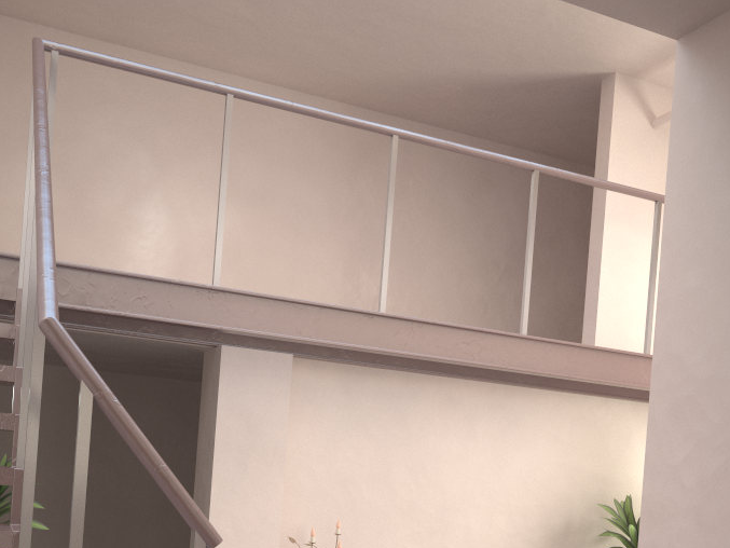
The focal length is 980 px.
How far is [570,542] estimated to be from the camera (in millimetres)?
6234

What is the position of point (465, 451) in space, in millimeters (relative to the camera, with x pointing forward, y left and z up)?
(6058, -622, -1096)

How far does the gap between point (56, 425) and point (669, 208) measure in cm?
648

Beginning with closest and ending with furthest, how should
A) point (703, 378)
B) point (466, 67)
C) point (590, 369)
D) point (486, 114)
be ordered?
point (703, 378), point (590, 369), point (466, 67), point (486, 114)

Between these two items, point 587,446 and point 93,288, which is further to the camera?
point 587,446

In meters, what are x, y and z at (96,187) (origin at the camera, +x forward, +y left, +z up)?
(7.35, 1.86, 0.56)

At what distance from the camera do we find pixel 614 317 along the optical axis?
6.73 metres

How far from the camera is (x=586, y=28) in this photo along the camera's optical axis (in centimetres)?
647

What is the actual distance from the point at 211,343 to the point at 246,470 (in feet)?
2.39

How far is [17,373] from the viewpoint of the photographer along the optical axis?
3.77 m

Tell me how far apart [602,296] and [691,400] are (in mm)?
5145

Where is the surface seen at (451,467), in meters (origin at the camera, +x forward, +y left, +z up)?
(6.01, -0.53, -1.19)

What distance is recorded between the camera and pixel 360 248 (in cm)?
801

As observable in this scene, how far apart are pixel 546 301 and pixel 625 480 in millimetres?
2400

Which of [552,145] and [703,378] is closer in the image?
[703,378]

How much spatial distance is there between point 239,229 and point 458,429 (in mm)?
2537

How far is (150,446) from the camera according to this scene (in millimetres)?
2573

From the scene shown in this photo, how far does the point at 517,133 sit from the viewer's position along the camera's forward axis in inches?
328

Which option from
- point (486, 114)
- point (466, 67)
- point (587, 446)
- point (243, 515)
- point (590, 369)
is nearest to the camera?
point (243, 515)

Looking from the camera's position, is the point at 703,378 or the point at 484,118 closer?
the point at 703,378

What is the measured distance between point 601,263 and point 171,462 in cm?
365

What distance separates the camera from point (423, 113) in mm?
8168

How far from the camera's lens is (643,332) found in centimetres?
680
